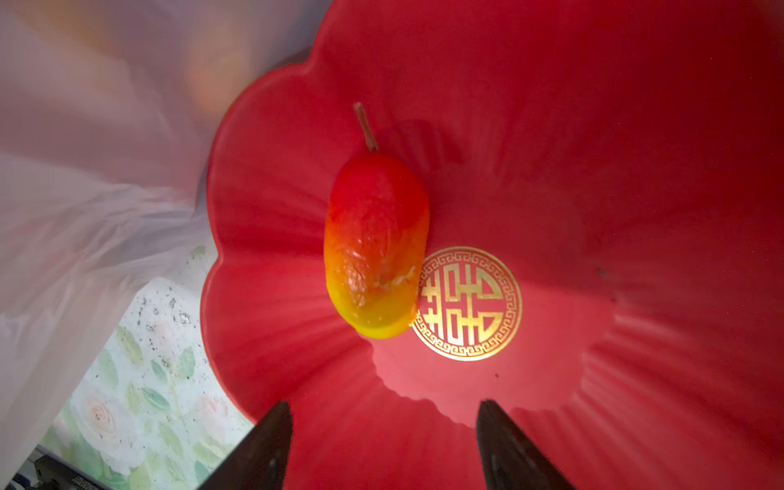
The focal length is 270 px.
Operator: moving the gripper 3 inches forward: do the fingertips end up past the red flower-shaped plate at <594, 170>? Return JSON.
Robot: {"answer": true}
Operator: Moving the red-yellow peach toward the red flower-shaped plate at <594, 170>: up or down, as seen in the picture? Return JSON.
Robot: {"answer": "up"}
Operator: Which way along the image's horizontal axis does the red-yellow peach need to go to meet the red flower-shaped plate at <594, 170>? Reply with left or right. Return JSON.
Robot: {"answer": "right"}
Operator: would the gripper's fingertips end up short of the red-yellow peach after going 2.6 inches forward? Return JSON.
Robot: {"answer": false}
